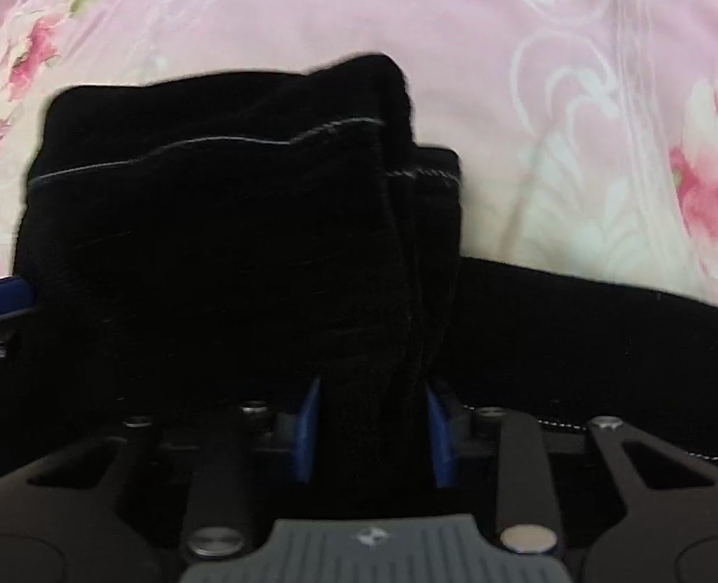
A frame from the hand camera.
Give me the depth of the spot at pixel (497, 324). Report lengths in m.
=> About 0.186 metres.
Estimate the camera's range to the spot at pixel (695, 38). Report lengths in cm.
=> About 20.3 centimetres.
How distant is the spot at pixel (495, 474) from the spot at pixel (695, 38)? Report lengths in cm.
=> About 24.5 centimetres.
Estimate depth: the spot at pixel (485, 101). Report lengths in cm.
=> About 22.8 centimetres.
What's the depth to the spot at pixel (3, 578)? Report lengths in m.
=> About 0.045 metres.
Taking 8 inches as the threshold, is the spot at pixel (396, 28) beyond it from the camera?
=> Yes.
